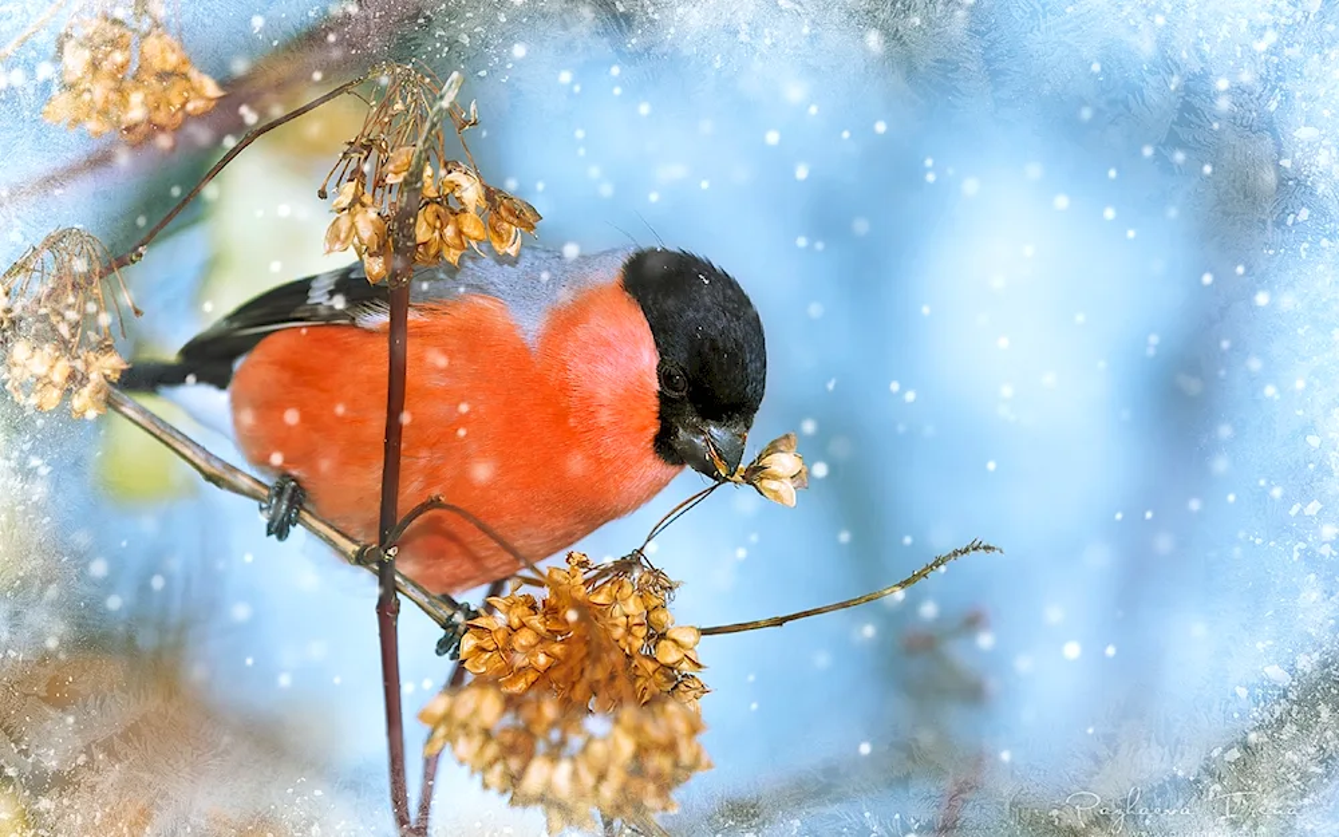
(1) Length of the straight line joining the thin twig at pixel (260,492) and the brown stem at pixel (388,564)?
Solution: 3.1 cm
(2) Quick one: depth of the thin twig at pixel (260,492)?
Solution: 36.0 cm
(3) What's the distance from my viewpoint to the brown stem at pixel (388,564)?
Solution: 36.4 cm
